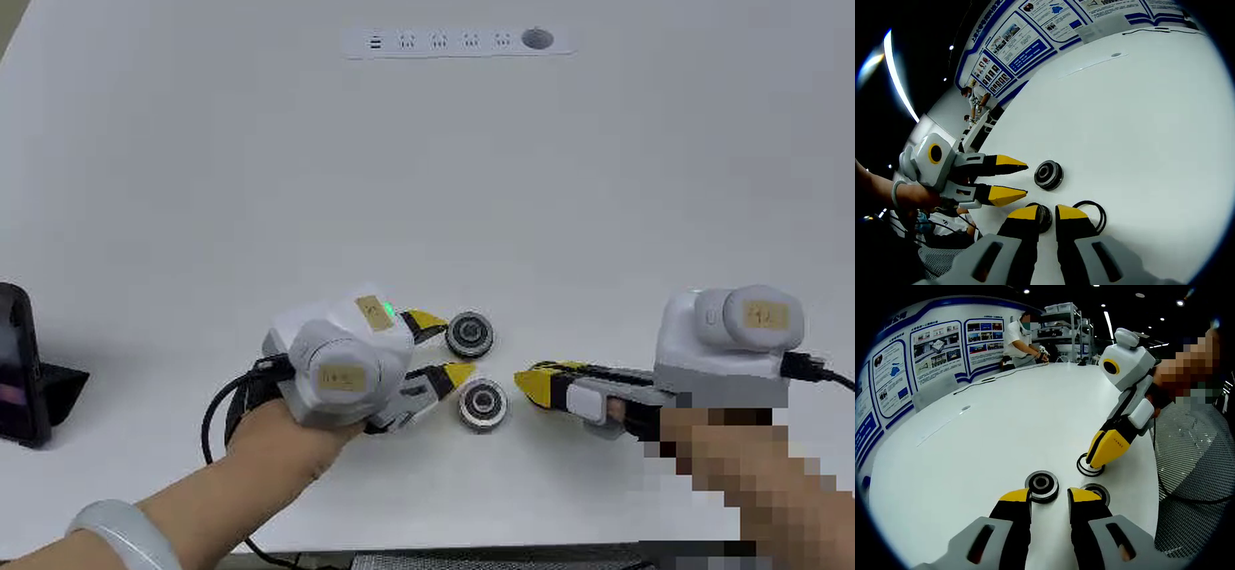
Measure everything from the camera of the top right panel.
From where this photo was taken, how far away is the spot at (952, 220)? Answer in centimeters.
I'd estimate 51.8 centimeters.
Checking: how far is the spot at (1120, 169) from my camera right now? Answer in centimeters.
12.6 centimeters, roughly.
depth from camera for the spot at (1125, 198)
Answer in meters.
It's about 0.103 meters away.
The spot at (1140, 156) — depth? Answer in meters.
That's 0.115 meters.
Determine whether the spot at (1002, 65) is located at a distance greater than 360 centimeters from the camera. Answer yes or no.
no
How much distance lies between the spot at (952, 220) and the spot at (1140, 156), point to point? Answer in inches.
Close to 36.5 inches.
